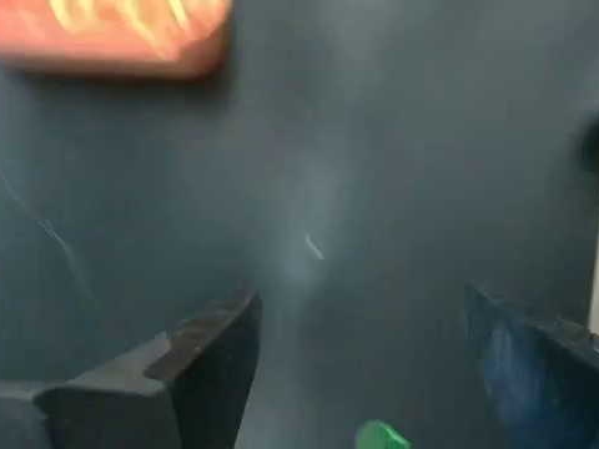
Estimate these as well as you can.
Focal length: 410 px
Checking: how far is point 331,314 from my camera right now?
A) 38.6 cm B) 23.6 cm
B
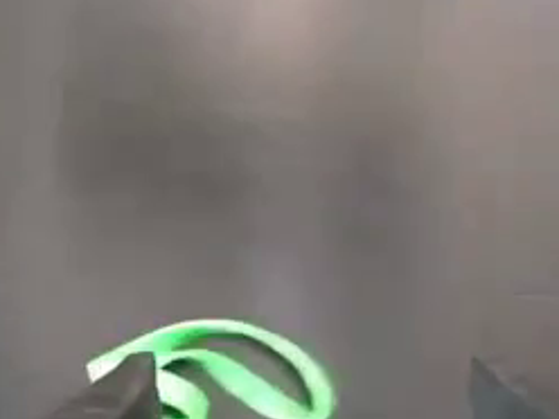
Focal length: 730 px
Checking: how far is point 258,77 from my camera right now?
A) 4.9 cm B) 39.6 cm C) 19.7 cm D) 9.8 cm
C
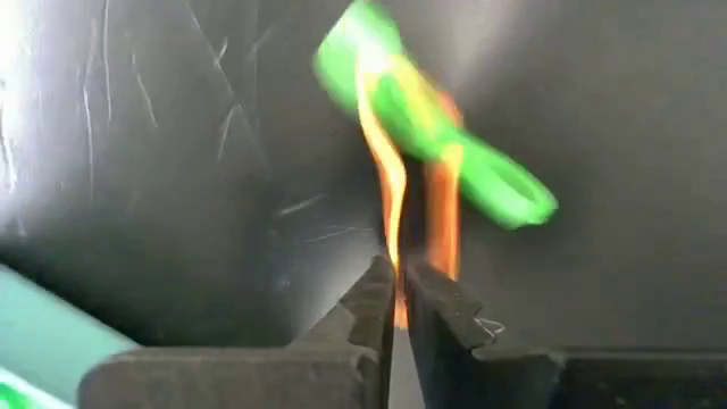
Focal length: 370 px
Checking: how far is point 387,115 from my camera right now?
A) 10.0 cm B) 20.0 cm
A
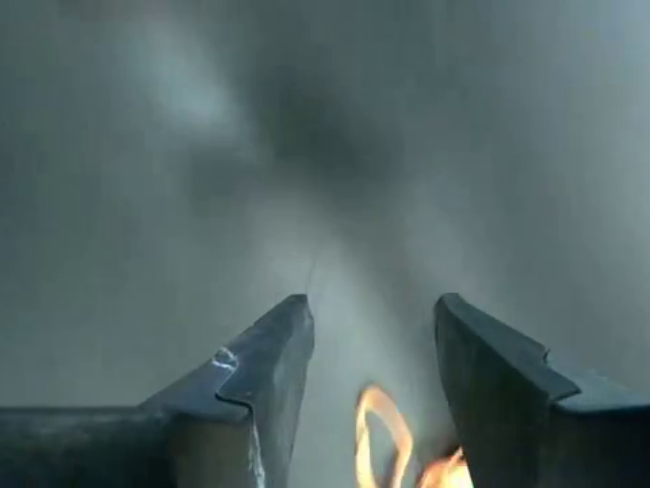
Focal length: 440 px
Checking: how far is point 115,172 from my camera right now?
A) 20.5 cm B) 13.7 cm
A
